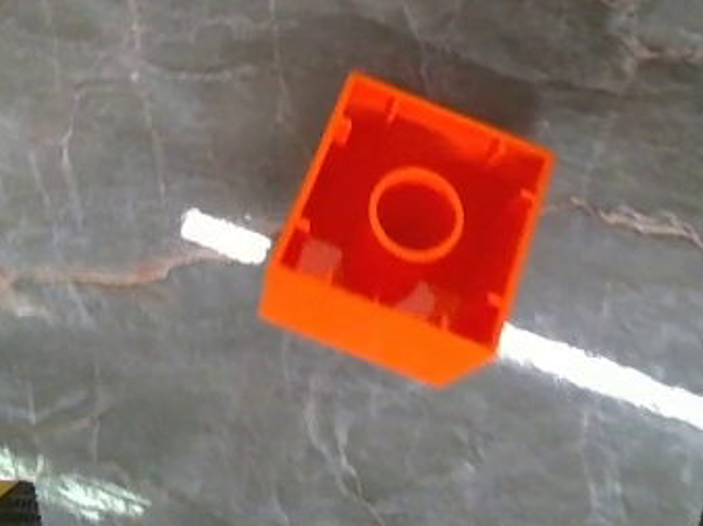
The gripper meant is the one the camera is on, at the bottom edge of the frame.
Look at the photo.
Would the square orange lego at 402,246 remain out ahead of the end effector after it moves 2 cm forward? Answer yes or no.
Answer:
yes
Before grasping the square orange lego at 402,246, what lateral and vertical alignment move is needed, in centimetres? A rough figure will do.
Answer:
In the wrist camera view, aligning the jaws with the square orange lego at 402,246 takes a move of 0 cm right and 2 cm up.
